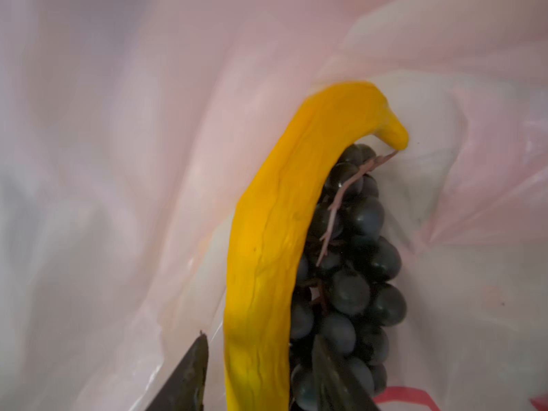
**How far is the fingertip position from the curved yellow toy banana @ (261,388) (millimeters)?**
14 millimeters

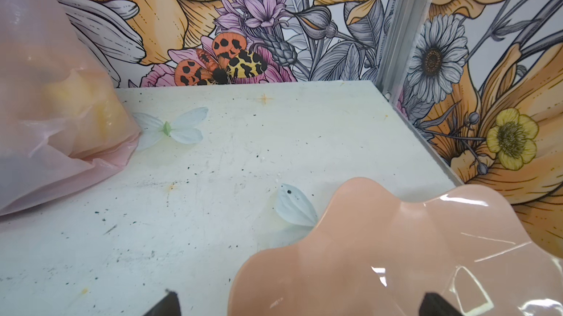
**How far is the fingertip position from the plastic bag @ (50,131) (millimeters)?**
258 millimeters

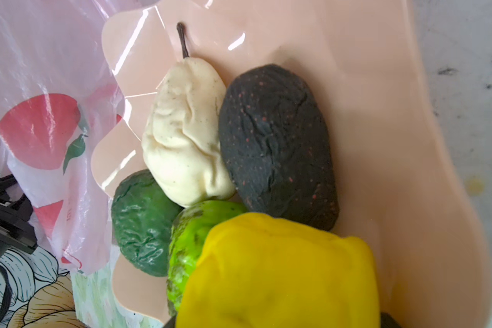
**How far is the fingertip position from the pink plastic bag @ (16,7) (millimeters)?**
240 millimeters

